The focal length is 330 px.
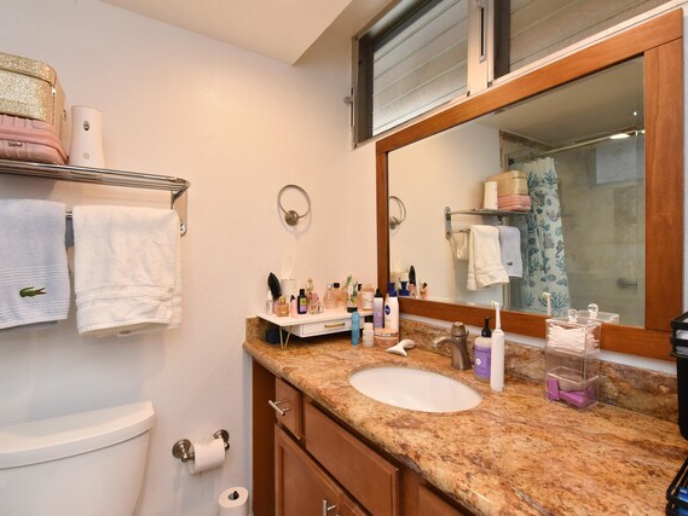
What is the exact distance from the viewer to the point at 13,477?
931 mm

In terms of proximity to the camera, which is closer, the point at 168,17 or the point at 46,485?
the point at 46,485

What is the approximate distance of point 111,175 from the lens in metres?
1.11

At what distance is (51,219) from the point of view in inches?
39.5

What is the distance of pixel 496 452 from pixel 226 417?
119 cm

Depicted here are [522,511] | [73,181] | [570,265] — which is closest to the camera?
[522,511]

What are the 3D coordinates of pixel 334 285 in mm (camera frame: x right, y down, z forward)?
(-49, 138, 1627)

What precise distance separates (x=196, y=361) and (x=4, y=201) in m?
0.82

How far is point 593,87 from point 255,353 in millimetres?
1393

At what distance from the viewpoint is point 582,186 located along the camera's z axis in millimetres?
899

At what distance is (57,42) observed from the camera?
1.13 meters

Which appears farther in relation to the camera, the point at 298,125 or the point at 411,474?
the point at 298,125

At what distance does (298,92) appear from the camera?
5.27ft

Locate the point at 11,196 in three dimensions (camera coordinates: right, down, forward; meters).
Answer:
(-1.10, -0.20, 1.08)

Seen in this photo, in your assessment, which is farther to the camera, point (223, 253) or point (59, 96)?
point (223, 253)

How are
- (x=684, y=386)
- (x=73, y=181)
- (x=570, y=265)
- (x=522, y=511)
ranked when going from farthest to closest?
(x=73, y=181)
(x=570, y=265)
(x=684, y=386)
(x=522, y=511)

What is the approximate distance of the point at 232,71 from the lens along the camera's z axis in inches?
56.8

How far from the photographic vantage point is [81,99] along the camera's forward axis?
1166 millimetres

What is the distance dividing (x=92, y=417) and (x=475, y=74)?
1.76 m

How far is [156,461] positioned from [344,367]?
87cm

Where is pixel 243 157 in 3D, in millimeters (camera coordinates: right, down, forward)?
(-450, -450, 1462)

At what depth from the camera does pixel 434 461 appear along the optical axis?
60 centimetres

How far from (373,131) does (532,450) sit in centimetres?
149
